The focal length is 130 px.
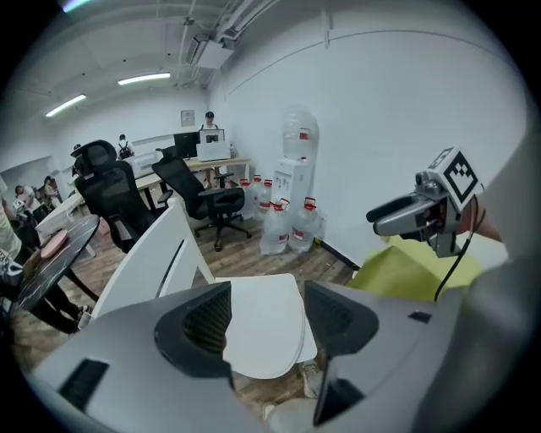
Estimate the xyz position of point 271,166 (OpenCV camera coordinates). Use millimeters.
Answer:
(19, -745, 1814)

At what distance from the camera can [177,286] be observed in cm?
28.9

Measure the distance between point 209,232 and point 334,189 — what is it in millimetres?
1553

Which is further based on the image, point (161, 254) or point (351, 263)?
point (351, 263)

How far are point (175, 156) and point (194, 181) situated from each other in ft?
1.18

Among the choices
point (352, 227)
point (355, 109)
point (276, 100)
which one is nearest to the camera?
point (355, 109)

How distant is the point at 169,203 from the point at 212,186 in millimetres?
3165

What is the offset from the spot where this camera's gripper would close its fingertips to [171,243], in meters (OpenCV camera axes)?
(-0.282, 0.022, 0.188)

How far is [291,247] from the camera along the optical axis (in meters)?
1.43

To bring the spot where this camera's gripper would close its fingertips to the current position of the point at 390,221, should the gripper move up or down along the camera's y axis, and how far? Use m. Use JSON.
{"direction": "up", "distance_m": 0.047}

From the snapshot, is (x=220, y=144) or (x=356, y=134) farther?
(x=220, y=144)

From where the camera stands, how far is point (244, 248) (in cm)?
139.4

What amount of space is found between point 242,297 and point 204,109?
5765 mm

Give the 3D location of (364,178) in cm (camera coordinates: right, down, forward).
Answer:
(78.1, -31.4, 90.0)

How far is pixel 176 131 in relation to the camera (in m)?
3.41

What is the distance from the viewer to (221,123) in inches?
114.08

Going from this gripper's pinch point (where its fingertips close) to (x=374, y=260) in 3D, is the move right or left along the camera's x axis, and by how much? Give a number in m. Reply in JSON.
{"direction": "right", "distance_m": 0.400}

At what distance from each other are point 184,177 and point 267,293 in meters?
1.39

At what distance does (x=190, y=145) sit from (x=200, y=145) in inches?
28.85

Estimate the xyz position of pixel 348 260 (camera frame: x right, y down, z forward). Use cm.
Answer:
(82.6, 46.9, 119.3)

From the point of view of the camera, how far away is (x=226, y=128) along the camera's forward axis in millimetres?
2774

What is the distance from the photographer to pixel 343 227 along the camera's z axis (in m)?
1.18

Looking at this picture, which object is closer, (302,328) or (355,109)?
(302,328)

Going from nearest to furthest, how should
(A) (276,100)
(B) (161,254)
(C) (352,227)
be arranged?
(B) (161,254) < (C) (352,227) < (A) (276,100)

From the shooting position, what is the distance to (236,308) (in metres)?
0.47

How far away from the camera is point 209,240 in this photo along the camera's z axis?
1.45 metres

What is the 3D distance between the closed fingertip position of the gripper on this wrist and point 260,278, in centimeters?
56.1
